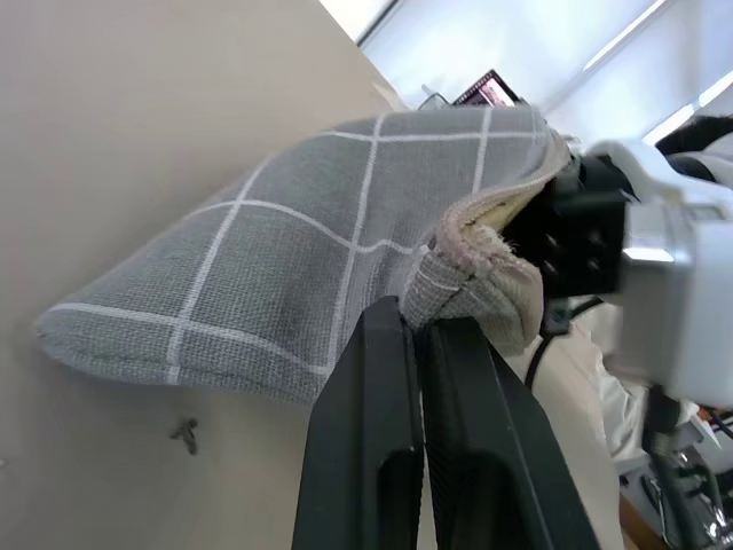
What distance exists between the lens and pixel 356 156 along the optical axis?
6.31 inches

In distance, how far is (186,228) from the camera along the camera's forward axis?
123mm

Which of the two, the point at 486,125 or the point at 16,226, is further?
the point at 486,125

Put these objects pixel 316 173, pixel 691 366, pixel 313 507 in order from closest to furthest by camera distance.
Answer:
pixel 313 507
pixel 691 366
pixel 316 173

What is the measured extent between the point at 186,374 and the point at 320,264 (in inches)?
1.81

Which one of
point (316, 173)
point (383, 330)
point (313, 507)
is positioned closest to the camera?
point (313, 507)

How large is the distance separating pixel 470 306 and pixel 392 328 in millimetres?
14

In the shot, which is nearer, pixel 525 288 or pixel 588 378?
pixel 525 288

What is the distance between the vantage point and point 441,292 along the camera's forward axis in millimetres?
76

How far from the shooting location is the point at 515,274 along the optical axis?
0.249 ft

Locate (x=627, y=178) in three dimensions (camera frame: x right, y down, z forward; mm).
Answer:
(81, -31, 138)

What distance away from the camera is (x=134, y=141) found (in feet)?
0.527

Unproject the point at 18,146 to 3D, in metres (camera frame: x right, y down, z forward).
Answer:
(-0.096, -0.037, 0.124)

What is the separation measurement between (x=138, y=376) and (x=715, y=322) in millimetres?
128

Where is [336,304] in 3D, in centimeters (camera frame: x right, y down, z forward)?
(-0.8, 0.7, 12.2)

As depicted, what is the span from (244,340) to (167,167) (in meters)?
0.091

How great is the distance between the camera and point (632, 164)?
14.1 centimetres

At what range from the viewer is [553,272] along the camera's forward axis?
13.1 centimetres

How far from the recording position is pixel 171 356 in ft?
0.337

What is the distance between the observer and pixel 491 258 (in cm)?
7.4

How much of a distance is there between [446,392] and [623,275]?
0.080 m

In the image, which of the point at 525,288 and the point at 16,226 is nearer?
the point at 525,288

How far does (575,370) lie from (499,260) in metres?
0.333
